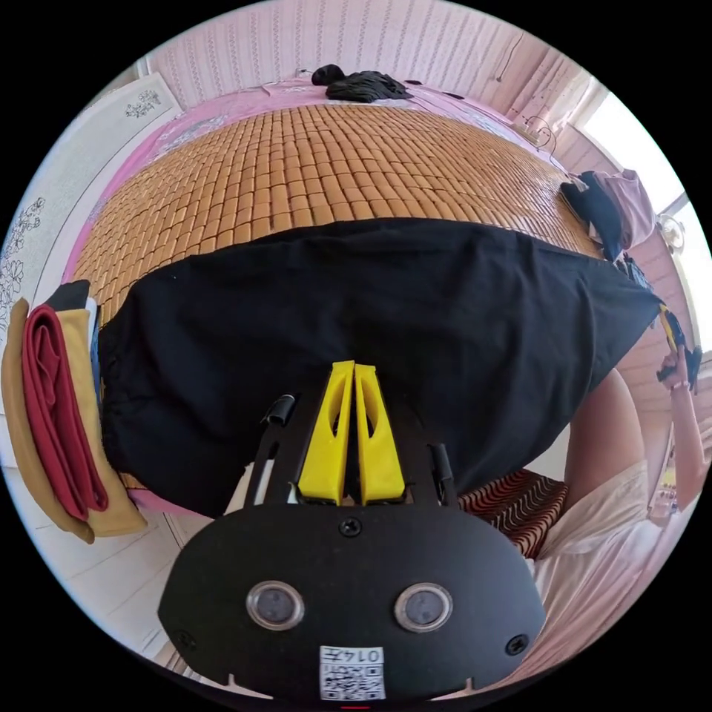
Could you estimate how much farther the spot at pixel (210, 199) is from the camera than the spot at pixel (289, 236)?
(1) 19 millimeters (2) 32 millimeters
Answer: 2
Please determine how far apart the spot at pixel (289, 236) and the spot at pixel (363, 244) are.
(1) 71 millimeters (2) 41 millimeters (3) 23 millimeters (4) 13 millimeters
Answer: 1
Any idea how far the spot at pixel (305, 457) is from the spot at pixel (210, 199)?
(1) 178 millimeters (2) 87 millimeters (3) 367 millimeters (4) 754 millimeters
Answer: 3
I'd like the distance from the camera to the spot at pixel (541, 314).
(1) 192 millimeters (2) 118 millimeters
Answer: 1
